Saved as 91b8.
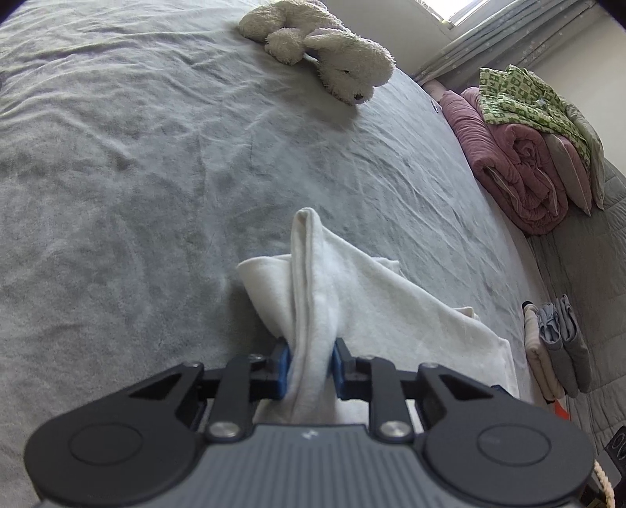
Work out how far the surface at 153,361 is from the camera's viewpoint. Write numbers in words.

twelve centimetres

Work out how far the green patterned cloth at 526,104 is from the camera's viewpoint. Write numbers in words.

seventy-one centimetres

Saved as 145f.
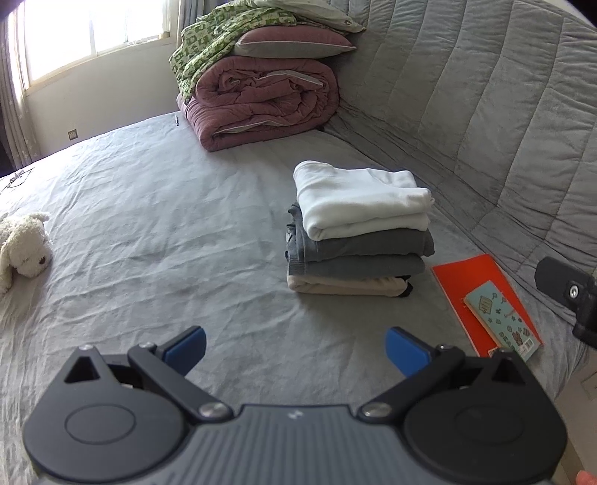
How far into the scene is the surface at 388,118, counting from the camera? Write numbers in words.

seventy-one centimetres

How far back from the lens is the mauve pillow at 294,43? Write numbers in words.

sixty-six centimetres

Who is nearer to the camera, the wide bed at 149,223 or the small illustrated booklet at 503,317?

the small illustrated booklet

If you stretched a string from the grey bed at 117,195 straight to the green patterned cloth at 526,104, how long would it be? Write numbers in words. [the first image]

one hundred twenty-two centimetres

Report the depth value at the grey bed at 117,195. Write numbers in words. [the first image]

fourteen centimetres

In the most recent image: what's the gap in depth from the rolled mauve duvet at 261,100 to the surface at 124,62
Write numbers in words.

sixty-nine centimetres

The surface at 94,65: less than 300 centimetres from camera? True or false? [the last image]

true

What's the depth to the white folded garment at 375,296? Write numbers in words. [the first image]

twenty-one centimetres

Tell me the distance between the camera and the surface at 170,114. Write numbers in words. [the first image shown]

nineteen centimetres

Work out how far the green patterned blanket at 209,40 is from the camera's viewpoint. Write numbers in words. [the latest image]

seventy-five centimetres

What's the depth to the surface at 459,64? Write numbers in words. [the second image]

forty-seven centimetres

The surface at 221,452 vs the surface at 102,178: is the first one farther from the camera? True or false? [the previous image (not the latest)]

false

